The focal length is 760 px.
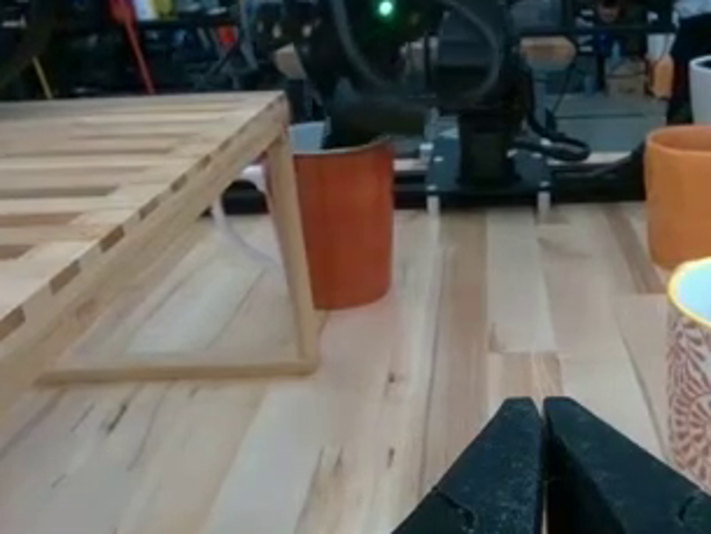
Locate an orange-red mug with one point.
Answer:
[341,220]

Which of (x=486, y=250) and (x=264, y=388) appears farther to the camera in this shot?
(x=486, y=250)

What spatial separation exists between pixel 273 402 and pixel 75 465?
0.114 metres

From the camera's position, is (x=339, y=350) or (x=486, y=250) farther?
(x=486, y=250)

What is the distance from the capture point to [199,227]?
813 mm

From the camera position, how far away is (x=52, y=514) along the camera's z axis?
15.77 inches

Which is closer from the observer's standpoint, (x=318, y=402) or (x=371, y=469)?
(x=371, y=469)

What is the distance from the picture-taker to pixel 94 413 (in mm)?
486

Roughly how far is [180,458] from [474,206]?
0.465m

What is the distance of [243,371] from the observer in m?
0.511

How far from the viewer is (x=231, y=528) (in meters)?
0.375

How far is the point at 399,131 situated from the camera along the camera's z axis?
0.535 m

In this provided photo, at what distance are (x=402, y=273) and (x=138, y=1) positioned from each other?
4.778m

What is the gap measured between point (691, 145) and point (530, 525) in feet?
2.013

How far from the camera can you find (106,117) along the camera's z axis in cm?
40.0

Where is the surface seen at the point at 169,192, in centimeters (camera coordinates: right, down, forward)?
(-6.3, -2.5, 27.4)

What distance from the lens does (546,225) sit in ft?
2.422

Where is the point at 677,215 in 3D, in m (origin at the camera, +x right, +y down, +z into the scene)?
(0.260, -0.042, 0.581)
